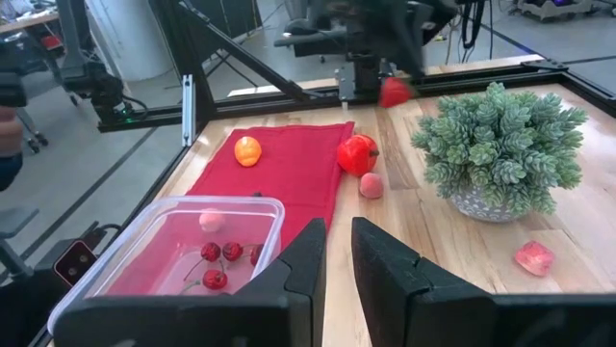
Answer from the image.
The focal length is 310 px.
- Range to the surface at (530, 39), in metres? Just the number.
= 3.473
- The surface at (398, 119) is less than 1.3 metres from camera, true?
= Yep.
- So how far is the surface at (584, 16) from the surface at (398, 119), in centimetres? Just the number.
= 493.7
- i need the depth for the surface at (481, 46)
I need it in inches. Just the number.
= 136.4
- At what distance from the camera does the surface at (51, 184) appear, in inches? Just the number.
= 89.3
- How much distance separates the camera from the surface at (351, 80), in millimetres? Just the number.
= 699
